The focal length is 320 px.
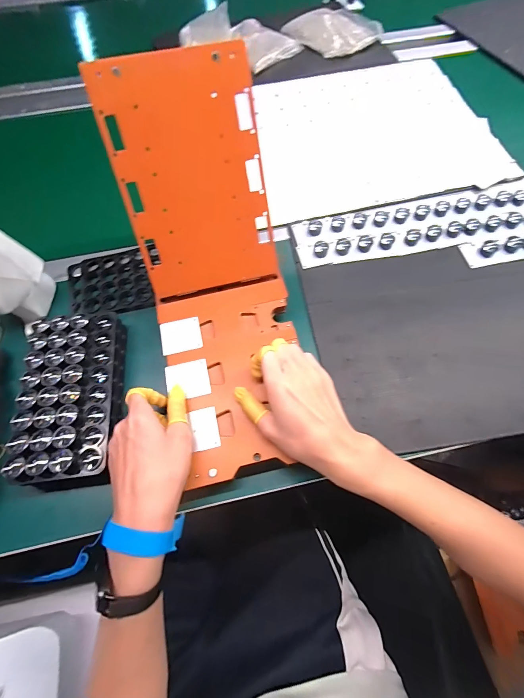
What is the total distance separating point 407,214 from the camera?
493 mm

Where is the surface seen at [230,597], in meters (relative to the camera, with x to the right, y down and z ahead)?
(-0.049, 0.388, 0.495)

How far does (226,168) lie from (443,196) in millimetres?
365

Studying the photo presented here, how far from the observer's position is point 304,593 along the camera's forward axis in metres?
0.472

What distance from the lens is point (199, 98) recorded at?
1.073 feet

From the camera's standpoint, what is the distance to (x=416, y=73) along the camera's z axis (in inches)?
25.49

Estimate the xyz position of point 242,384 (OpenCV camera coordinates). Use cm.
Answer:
(-2.2, 4.1, 36.9)

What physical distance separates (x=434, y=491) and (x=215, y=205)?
0.380 metres

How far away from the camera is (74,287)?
1.543ft

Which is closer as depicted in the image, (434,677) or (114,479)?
(114,479)

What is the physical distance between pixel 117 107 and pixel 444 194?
1.590 ft

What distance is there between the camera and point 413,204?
499mm

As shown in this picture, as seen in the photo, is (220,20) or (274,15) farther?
(274,15)

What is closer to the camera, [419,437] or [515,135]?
[419,437]

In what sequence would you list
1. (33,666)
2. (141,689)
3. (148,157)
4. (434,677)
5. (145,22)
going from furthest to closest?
(145,22)
(434,677)
(33,666)
(148,157)
(141,689)

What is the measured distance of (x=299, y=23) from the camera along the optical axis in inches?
27.60

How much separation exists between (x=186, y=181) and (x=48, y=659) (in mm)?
603

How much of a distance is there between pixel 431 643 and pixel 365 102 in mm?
1106

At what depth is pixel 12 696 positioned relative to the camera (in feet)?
1.183

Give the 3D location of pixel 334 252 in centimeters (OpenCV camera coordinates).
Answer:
(10.9, -14.4, 47.5)

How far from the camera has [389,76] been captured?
2.149 ft

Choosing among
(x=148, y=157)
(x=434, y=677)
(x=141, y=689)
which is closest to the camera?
(x=141, y=689)

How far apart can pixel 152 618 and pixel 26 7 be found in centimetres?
142.9
